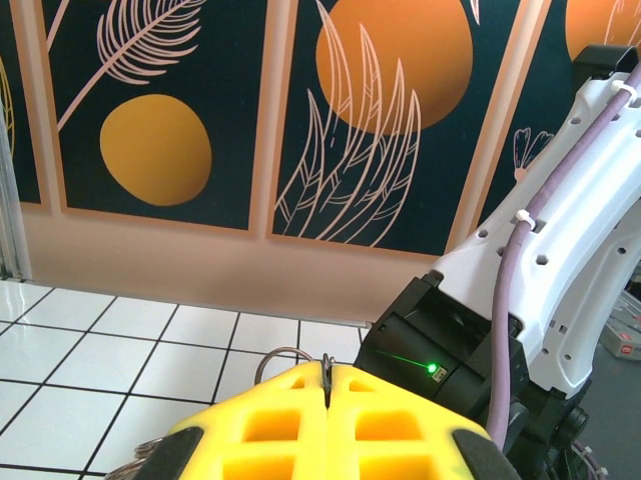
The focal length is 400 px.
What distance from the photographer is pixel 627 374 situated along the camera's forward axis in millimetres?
658

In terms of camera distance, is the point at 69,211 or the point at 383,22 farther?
the point at 69,211

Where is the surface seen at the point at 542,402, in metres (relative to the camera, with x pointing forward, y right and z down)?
(0.377, 0.215, 0.154)

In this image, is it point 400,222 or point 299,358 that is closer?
point 299,358

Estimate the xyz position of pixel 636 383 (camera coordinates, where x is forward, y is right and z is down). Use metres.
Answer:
(0.642, 0.520, 0.231)

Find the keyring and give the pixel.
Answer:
(285, 350)

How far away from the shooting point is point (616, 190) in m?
0.21

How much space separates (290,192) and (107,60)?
0.33 meters

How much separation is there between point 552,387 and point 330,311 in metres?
0.43

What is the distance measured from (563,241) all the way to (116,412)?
47.3 centimetres

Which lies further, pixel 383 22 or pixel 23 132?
pixel 23 132

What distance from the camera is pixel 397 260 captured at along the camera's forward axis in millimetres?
717

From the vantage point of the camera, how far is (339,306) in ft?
2.48

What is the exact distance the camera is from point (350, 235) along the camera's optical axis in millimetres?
698

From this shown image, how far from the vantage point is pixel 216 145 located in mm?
631

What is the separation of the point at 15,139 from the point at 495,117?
0.76m

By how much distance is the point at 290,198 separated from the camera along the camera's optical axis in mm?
669

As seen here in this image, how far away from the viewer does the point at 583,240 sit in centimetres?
21.3
